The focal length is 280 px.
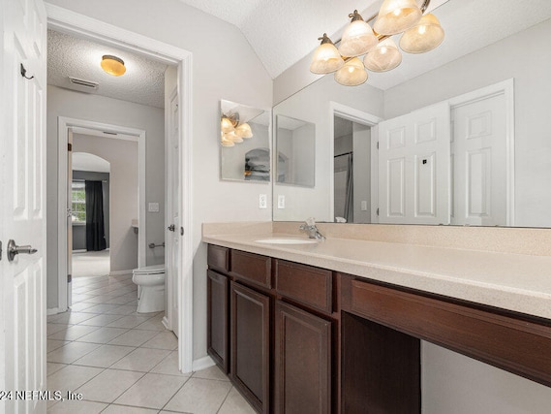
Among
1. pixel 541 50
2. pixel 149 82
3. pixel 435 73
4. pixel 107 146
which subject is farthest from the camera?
pixel 107 146

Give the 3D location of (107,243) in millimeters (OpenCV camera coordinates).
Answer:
(-4862, 1066, 8315)

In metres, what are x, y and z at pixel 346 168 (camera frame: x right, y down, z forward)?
(0.45, -0.24, 1.73)

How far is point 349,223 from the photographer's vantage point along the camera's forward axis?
1.68 m

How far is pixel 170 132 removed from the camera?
8.80 feet

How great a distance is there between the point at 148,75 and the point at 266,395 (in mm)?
3004

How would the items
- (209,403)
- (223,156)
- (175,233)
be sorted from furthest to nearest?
(175,233)
(223,156)
(209,403)

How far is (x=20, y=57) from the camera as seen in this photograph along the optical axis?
107cm

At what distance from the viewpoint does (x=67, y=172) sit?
10.4 feet

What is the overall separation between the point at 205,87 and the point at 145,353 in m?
1.97

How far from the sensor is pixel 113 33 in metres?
1.65

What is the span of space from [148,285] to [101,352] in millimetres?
874

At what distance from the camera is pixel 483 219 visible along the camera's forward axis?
3.58ft

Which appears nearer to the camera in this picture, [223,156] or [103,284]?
[223,156]

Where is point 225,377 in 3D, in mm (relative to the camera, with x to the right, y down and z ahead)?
(-318, 1091, 1804)

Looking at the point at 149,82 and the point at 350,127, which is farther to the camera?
the point at 149,82

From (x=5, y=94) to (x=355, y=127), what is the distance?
153 centimetres

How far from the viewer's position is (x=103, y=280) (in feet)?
14.3

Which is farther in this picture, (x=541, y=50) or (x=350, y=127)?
(x=350, y=127)

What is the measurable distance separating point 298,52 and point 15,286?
2024mm

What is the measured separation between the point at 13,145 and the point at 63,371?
5.30 feet

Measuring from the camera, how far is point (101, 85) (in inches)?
123

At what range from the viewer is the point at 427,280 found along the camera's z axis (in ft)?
2.17
